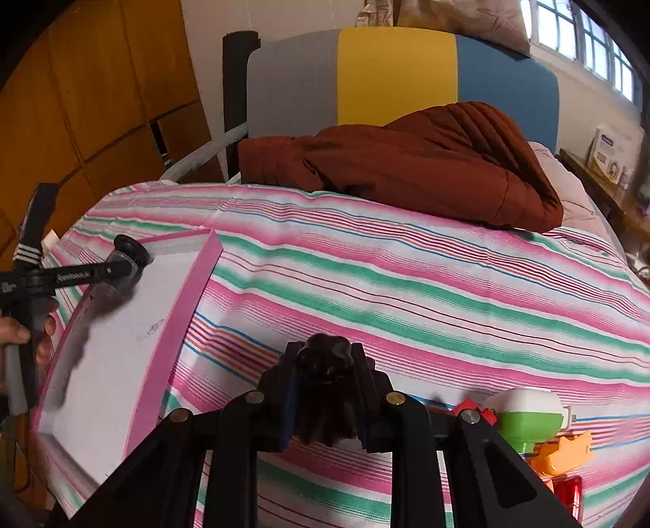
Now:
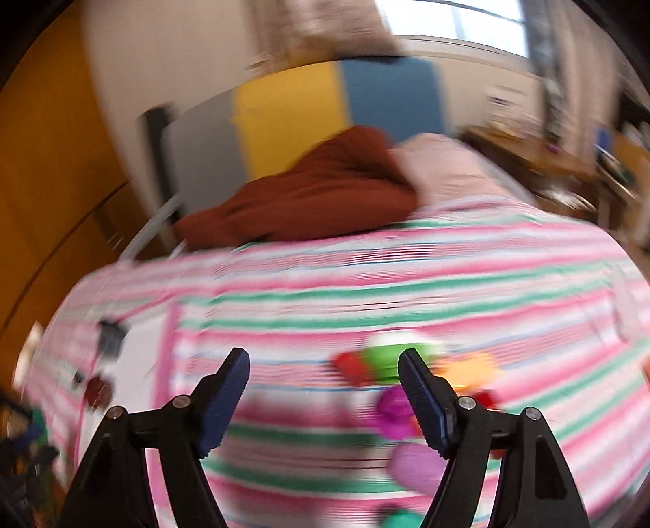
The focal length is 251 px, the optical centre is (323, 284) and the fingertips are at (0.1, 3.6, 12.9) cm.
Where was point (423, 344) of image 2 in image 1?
[561, 415]
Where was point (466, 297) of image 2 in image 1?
[577, 352]
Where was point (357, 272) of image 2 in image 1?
[479, 277]
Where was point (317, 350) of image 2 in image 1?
[416, 376]
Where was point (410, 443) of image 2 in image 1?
out of view
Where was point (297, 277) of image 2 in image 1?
[400, 256]
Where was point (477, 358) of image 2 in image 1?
[584, 436]
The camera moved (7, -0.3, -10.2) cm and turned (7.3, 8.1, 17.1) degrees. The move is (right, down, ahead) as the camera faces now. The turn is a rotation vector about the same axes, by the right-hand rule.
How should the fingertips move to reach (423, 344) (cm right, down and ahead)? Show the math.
Same point in image 1: (561, 415)
Lens distortion: too large to triangulate
Estimated depth ≈ 20.1 cm
Right of the camera ≈ 8.6 cm
Down from the camera ≈ 5.2 cm
From the fingertips = (right, down, depth) - fingertips = (8.6, 5.2, 20.1) - (0.1, 3.6, 12.9) = (8.5, 1.6, 7.2) cm
Would closing now pinch that exact spot? no
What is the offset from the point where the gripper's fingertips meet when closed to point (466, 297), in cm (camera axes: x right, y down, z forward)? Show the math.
Same point in image 1: (577, 352)
Lens distortion: too large to triangulate
Estimated depth ≈ 27.3 cm
Right of the camera ≈ 17.6 cm
Down from the camera ≈ 1.6 cm
From the fingertips = (right, down, depth) - fingertips = (17.6, 1.6, 27.3) - (0.1, 3.6, 12.9) = (17.5, -2.0, 14.4) cm
Would closing now pinch that exact spot? no
